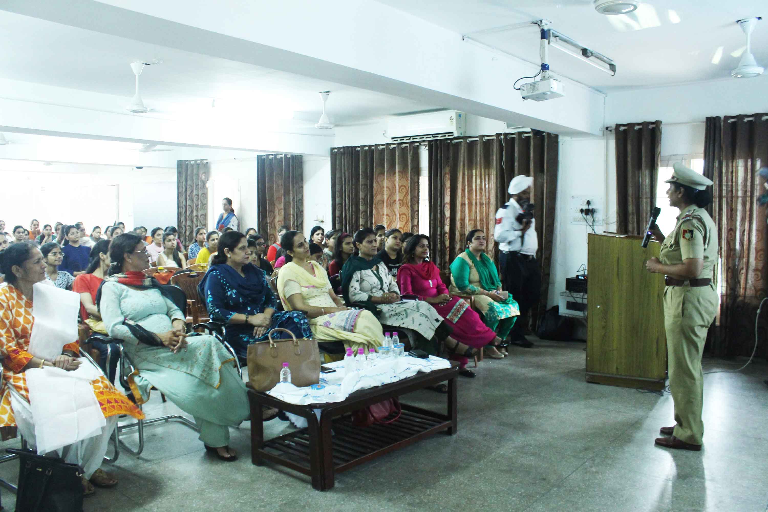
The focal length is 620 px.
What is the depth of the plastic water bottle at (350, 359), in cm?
351.4
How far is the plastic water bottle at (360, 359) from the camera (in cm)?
353.5
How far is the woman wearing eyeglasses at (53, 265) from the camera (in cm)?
474.2
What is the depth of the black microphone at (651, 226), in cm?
384.4
